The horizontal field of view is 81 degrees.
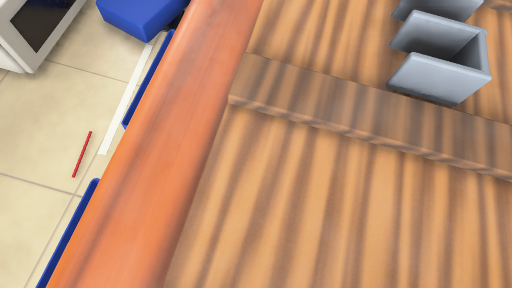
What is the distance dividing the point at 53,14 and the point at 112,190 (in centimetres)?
117.0

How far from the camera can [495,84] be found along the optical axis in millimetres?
318

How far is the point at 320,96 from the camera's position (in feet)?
0.900

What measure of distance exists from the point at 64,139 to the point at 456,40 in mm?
1141

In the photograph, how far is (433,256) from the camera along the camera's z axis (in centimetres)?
23.6

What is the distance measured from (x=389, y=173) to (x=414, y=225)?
4.6 cm

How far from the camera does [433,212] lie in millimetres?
251

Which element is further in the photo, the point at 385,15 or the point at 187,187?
the point at 385,15

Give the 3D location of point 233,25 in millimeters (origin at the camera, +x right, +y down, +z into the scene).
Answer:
(-26, -136, 345)

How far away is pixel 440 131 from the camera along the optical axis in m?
0.272

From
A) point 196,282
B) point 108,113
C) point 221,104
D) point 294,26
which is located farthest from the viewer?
point 108,113

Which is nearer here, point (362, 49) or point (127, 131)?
point (127, 131)

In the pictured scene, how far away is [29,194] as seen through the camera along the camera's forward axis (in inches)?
37.50

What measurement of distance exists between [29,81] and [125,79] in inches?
13.41

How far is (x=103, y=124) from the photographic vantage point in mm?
1076

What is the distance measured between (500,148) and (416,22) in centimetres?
14.0

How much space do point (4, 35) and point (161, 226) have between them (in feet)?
3.511

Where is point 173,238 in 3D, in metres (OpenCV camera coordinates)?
(-0.067, 0.077, 0.244)

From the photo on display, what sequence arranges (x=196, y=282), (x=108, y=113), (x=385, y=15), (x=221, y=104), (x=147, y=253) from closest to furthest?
(x=196, y=282)
(x=147, y=253)
(x=221, y=104)
(x=385, y=15)
(x=108, y=113)

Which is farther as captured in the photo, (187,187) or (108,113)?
(108,113)

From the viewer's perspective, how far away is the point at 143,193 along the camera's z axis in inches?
10.09

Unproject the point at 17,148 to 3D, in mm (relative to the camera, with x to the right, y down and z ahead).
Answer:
(-803, 15, 1008)

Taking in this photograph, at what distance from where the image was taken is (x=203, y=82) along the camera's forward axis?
0.309m
